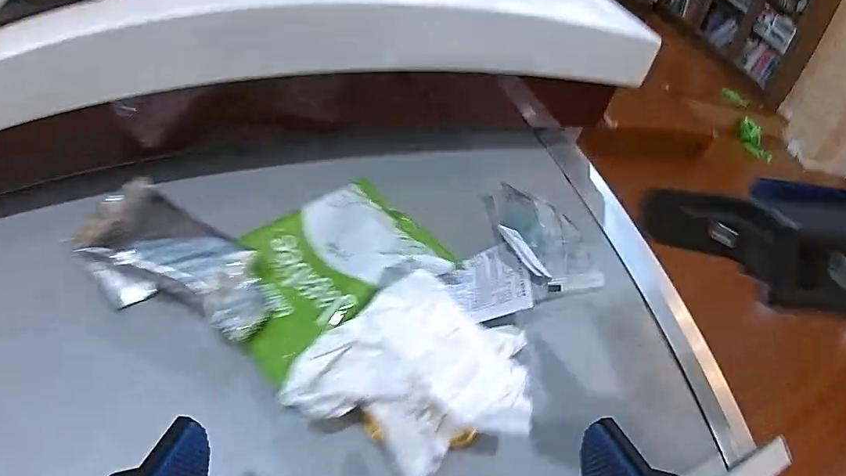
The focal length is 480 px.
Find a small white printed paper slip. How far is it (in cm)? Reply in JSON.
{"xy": [485, 287], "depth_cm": 27.0}
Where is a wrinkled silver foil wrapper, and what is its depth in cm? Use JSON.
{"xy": [138, 245], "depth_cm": 21.7}
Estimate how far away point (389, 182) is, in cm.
30.9
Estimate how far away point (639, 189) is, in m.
1.573
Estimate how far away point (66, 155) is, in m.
0.231
